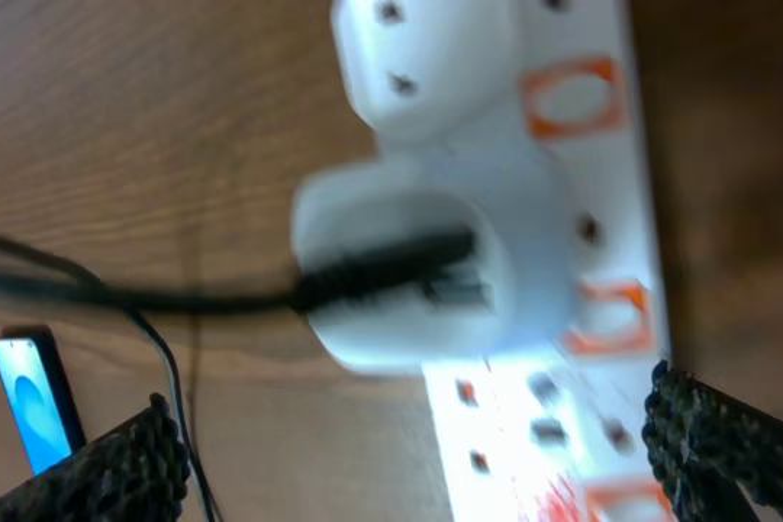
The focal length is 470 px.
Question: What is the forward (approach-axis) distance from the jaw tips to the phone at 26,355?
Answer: For the fingertips to be even with the phone at 26,355, the arm must advance 179 mm.

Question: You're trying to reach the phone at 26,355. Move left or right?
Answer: From the hand's current position, the phone at 26,355 is to the left.

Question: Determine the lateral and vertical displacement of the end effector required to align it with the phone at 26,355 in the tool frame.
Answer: Aligning the claw with the phone at 26,355 in the tool frame takes 245 mm left and 114 mm down.

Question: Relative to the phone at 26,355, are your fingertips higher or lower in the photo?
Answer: In the photo, the fingertips appear lower than the phone at 26,355.

